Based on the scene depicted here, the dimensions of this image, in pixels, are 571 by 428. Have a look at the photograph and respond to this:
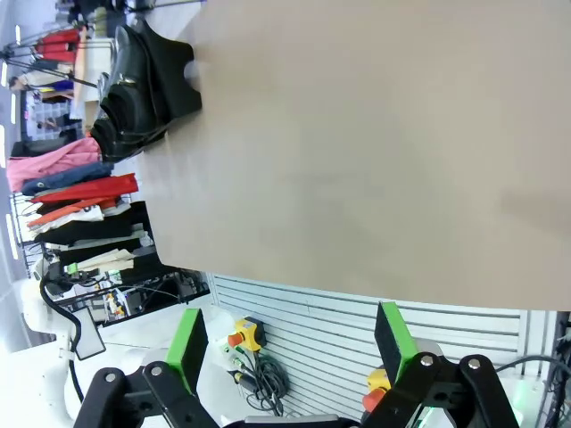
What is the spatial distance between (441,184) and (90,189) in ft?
6.740

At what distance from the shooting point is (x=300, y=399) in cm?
86.0

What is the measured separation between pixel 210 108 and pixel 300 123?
26.4 cm

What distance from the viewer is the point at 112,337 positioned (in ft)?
3.595

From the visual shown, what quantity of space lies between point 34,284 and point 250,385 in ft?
2.560

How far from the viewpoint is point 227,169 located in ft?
2.035

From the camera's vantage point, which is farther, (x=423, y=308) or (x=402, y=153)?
(x=423, y=308)

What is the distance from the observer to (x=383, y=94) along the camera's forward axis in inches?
13.53

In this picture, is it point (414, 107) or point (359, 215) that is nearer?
point (414, 107)

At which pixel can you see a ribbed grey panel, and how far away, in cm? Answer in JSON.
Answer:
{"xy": [338, 342], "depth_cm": 68.8}

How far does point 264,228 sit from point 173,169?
1.305ft

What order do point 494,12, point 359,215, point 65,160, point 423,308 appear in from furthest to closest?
point 65,160 → point 423,308 → point 359,215 → point 494,12

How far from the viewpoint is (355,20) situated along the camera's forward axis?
34.2 centimetres

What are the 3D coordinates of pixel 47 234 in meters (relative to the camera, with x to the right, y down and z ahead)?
(-1.487, 0.092, 1.638)

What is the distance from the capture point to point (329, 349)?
71.6cm

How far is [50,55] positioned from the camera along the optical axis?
9.001 ft

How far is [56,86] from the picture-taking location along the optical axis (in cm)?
344.1

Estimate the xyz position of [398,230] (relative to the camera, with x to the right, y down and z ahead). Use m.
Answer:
(0.133, 0.013, 0.370)
